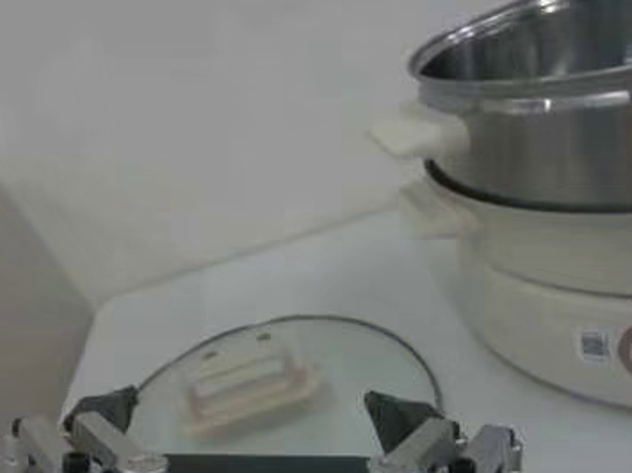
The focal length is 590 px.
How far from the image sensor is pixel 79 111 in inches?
25.31

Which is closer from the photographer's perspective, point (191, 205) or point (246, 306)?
point (246, 306)

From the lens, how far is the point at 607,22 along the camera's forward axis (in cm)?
50.2

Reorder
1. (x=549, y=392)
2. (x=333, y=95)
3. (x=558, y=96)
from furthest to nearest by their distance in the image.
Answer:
(x=333, y=95) > (x=549, y=392) > (x=558, y=96)

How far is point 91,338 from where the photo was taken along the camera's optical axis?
0.646 m

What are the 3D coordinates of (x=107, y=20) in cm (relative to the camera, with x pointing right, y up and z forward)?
(-22.5, 23.3, 61.2)

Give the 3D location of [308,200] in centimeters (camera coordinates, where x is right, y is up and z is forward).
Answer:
(-1.1, 4.4, 72.5)

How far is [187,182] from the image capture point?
2.274 feet

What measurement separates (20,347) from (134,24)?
0.449m

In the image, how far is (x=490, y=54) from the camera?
0.497m

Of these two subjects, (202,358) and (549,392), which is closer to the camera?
(549,392)

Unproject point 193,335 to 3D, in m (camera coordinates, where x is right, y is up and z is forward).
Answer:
(-0.129, -0.103, 0.598)

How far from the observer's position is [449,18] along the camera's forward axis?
2.192ft

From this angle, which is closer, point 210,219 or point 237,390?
point 237,390

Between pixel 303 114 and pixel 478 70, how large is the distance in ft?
0.791

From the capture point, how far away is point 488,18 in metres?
0.497

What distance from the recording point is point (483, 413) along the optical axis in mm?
417

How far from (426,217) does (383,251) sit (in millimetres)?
239

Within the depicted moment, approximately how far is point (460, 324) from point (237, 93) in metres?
0.351

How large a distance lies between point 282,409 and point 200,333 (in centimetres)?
17.5

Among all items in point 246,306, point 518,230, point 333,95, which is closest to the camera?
point 518,230

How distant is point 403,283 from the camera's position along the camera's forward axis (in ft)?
1.914
